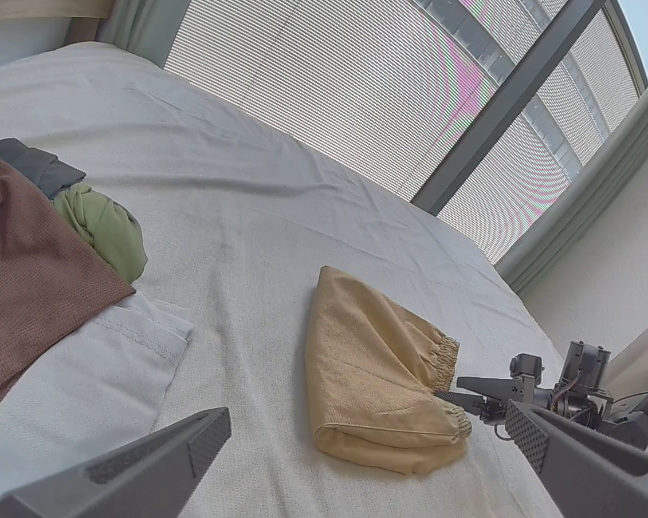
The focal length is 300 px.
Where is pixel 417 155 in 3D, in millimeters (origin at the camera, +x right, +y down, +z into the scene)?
(456, -517, 1376)

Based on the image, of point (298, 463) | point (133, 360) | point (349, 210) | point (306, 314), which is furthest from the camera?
point (349, 210)

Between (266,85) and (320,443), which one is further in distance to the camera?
(266,85)

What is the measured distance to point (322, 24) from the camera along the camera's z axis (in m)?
0.960

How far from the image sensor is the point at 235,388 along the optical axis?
265 mm

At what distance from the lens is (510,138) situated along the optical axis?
4.182ft

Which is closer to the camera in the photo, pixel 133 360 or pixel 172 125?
pixel 133 360

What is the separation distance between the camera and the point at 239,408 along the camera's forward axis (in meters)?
0.251

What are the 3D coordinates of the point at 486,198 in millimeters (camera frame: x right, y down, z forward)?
(889, -339, 1476)

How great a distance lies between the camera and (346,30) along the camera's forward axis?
983 millimetres

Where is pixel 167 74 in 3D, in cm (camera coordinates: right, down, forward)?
(-54.0, -61.4, 85.5)

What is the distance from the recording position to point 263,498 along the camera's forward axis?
198 millimetres

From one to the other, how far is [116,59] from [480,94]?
4.905ft

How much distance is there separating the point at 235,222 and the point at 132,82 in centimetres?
57.9

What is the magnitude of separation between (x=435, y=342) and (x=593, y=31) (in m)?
1.880

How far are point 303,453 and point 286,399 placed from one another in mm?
56

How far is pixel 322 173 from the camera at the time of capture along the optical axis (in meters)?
0.917

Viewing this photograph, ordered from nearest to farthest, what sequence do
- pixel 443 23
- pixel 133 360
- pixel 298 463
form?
pixel 133 360 → pixel 298 463 → pixel 443 23

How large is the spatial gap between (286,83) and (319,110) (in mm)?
174

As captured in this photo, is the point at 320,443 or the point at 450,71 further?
the point at 450,71

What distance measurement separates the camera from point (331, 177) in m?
0.948

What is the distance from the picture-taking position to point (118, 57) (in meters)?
0.723

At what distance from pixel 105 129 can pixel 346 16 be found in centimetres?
98.5
